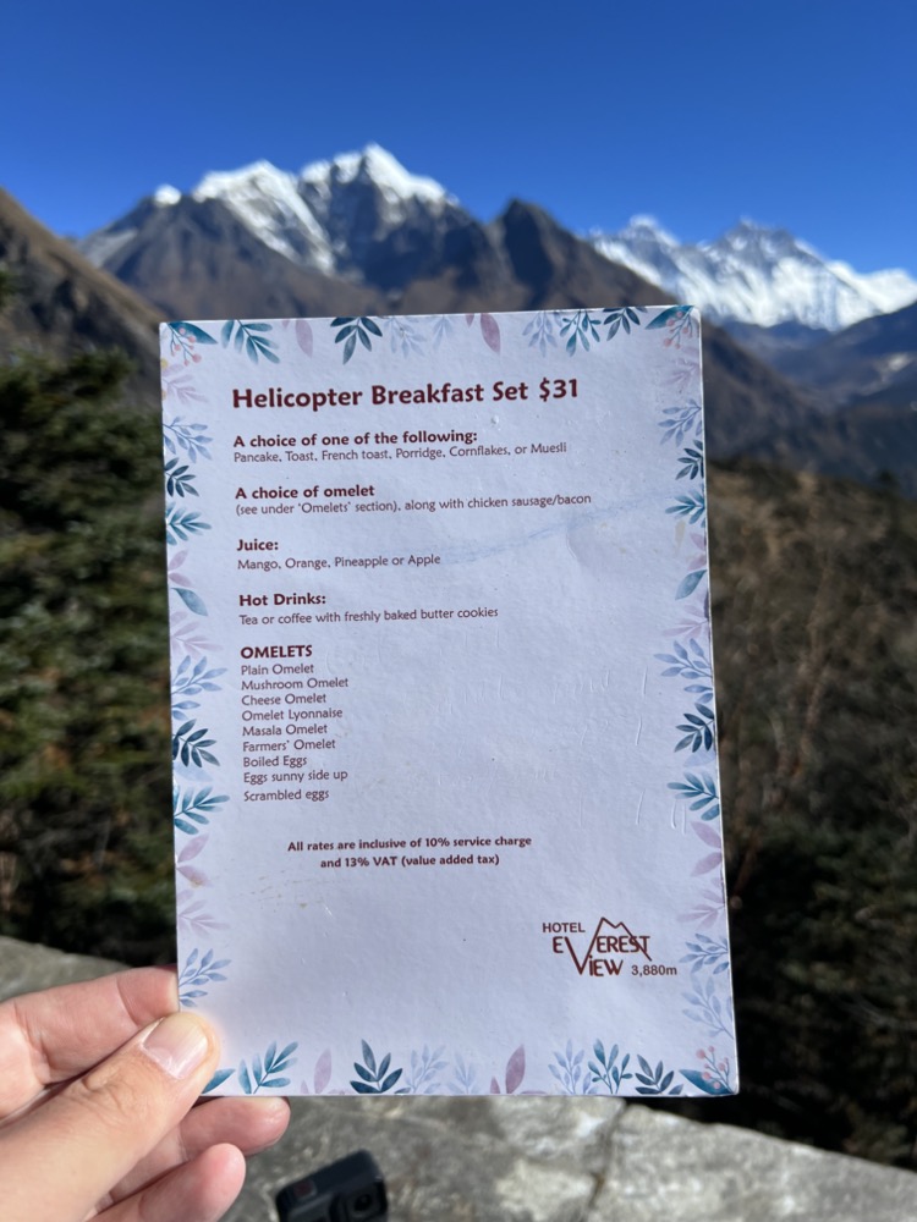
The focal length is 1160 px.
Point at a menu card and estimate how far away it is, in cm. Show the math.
Pixel: (449, 703)
Edge pixels: (412, 318), (479, 1088)
Span in pixels = √((479 − 412)² + (1088 − 318)²) = 773 px
Actual span ≈ 20.5 cm
Depth = focal length × actual span / span in pixels = 1160 × 20.5 / 773 = 30.8 cm
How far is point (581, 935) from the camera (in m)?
0.306
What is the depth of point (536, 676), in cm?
30.5
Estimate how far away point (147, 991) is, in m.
0.340
